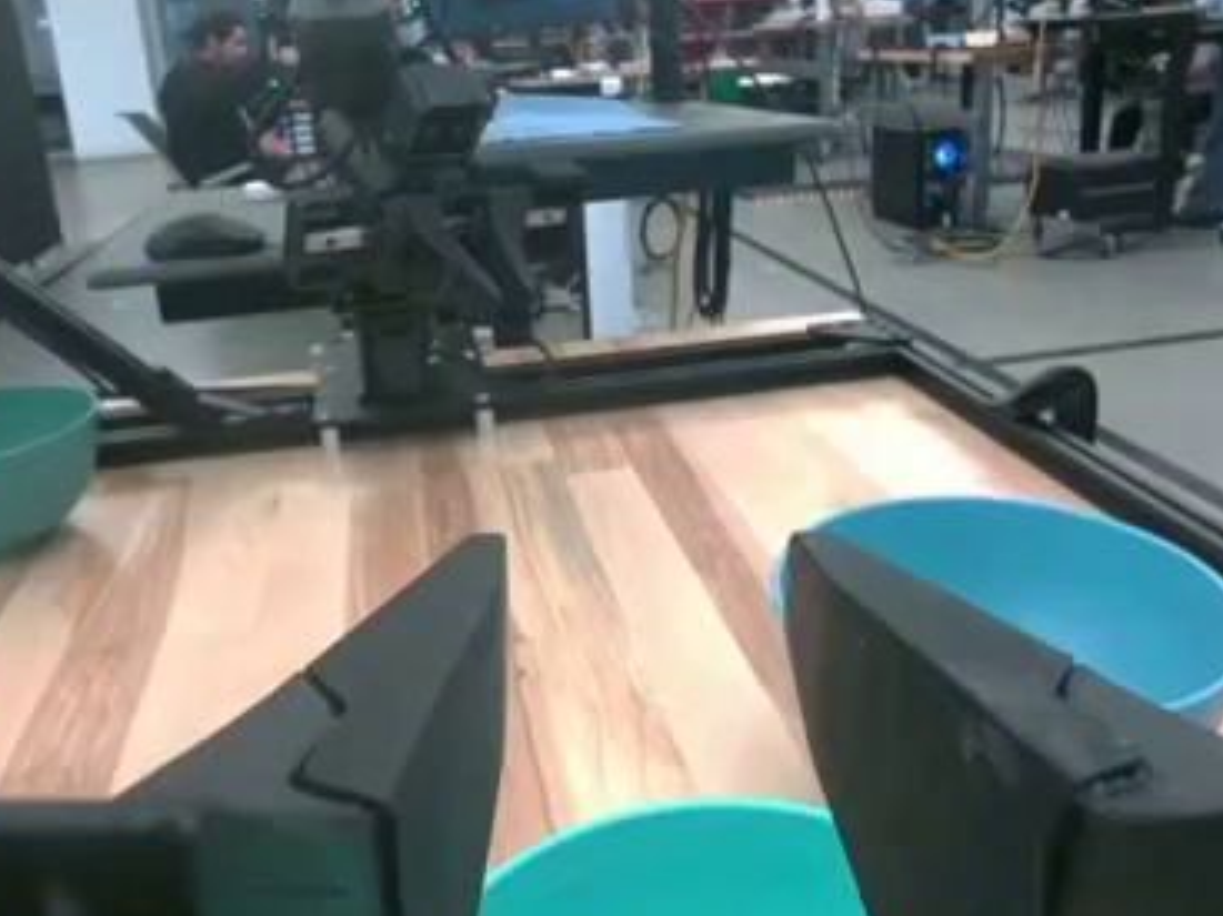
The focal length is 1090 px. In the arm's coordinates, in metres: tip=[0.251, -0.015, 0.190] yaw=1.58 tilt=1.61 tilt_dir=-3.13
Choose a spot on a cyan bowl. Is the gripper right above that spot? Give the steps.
Cyan bowl: pixel (691, 897)
Spot straight below the gripper: below the image
Offset right in the image ≈ 0.024 m
Offset up in the image ≈ 0.125 m
Image right, in the arm's axes = (cos(yaw), sin(yaw)) = (cos(1.58), sin(1.58)) = (-0.009, 1.000)
Image up, in the arm's axes = (-sin(yaw), cos(yaw)) = (-1.000, -0.009)
Move = offset right × image right + offset up × image up = 0.024 × (-0.009, 1.000) + 0.125 × (-1.000, -0.009) = (-0.125, 0.023) m
Target = tip + move = (0.251, -0.015) + (-0.125, 0.023) = (0.126, 0.008) m
Length of the move = √((-0.125)² + 0.023²) = 0.127 m
Lined up (within 0.02 m)? 0.127 ≥ 0.02, so no
